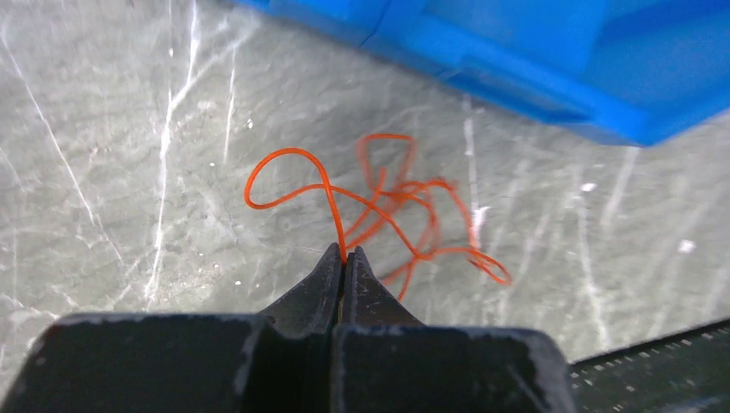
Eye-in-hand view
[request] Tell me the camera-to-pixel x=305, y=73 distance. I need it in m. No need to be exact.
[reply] Maybe 0.20 meters.
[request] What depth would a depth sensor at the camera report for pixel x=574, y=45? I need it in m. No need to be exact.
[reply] Approximately 0.22 meters.
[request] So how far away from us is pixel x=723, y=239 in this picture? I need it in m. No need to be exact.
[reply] I'd say 0.28 meters.
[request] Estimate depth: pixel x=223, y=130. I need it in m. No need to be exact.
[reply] 0.19 meters or so.
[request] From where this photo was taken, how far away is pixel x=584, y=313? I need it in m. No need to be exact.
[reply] Its depth is about 0.27 meters.
